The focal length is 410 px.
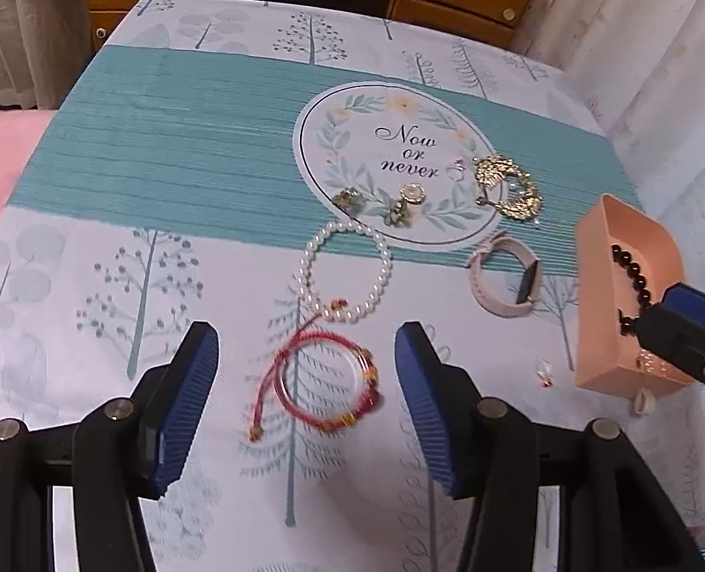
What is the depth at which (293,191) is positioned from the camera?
0.986 feet

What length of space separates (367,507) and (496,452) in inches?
6.98

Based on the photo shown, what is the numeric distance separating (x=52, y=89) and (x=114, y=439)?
1285mm

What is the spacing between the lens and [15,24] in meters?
0.624

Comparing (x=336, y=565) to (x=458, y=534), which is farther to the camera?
(x=458, y=534)

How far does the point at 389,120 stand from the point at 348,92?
53 mm

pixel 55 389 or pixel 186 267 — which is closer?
pixel 55 389

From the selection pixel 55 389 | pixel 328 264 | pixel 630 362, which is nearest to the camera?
pixel 55 389

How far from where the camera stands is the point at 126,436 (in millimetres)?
71

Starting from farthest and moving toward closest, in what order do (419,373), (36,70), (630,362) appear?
(36,70) → (630,362) → (419,373)

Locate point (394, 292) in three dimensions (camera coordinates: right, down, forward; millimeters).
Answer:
(30, 5, 283)

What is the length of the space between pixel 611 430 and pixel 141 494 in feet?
0.320

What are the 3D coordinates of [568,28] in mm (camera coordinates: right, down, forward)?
(496, -528, 662)

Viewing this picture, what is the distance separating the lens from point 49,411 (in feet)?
0.617

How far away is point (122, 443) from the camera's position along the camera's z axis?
6.8 cm

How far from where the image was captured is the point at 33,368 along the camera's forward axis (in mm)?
195

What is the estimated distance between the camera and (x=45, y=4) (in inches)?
25.12

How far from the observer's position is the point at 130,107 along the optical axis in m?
0.300

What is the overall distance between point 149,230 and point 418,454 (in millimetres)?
234

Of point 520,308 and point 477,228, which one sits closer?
point 520,308

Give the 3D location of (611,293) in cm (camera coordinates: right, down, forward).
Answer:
(20.7, 1.5, 27.7)

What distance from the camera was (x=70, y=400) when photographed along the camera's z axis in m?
0.196

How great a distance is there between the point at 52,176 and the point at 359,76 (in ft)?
1.044
